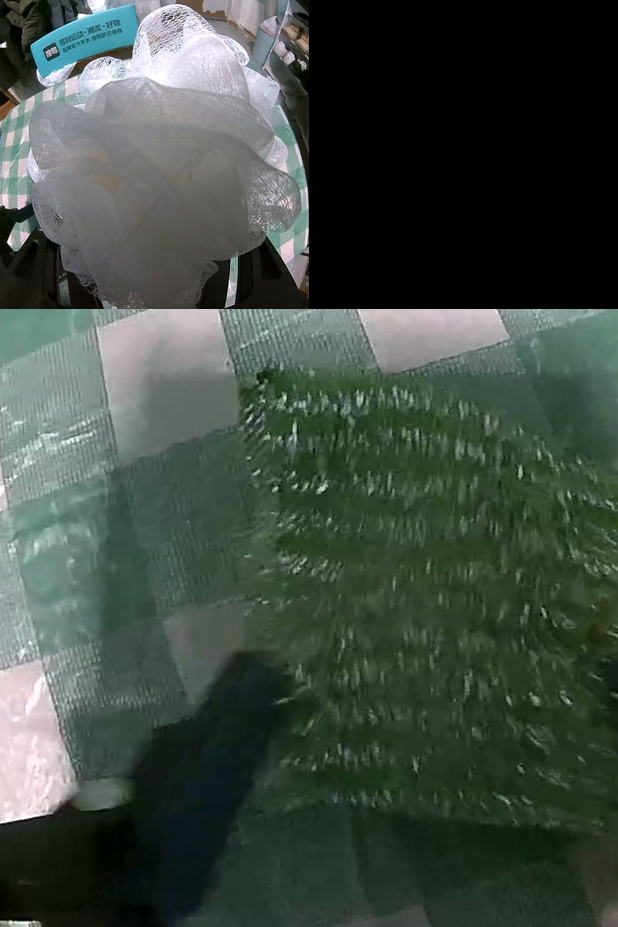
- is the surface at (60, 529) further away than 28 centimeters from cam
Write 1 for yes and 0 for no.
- 0
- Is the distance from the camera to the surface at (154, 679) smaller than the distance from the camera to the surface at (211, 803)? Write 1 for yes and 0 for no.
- 0
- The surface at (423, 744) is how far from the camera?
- 11.9 centimeters
